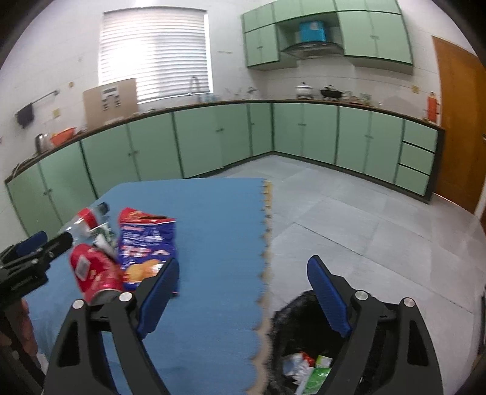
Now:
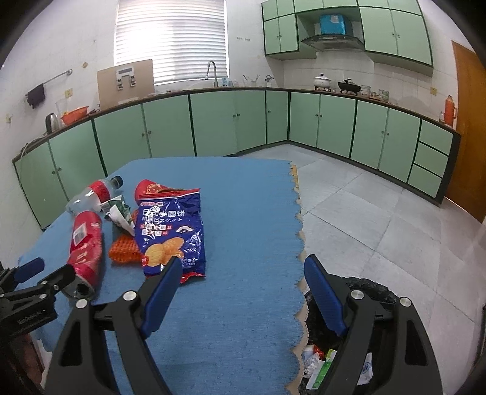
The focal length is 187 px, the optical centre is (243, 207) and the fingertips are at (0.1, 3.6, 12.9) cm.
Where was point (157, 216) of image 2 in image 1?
[137, 240]
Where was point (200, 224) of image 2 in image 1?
[175, 249]
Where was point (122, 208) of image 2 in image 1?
[108, 234]
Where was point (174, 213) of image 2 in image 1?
[153, 238]
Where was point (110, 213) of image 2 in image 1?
[97, 241]
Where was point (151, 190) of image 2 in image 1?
[132, 217]
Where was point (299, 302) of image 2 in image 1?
[259, 317]
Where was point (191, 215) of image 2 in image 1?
[167, 241]
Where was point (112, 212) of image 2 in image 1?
[99, 240]
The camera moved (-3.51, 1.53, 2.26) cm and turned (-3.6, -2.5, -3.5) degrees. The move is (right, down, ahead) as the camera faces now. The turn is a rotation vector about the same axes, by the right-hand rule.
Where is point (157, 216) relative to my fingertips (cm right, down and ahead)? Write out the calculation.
In image 1: (137, 240)
Lens distortion: too large to triangulate
Depth ≈ 22.3 cm
Right of the camera ≈ -11.2 cm
Down from the camera ≈ 1.2 cm
Offset = (right, down, depth) - fingertips = (-11.2, 1.2, 22.3) - (0.1, 3.6, 12.9) = (-11.3, -2.4, 9.4) cm
Between the fingers? no
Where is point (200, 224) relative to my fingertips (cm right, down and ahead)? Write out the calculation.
In image 1: (175, 249)
Lens distortion: too large to triangulate
Depth ≈ 22.2 cm
Right of the camera = (x - centre x) * depth / focal length = (200 - 243) * 22.2 / 187 = -5.1 cm
Down from the camera = (y - centre y) * depth / focal length = (224 - 207) * 22.2 / 187 = 2.0 cm
Offset = (right, down, depth) - fingertips = (-5.1, 2.0, 22.2) - (0.1, 3.6, 12.9) = (-5.2, -1.6, 9.3) cm
Between the fingers? no
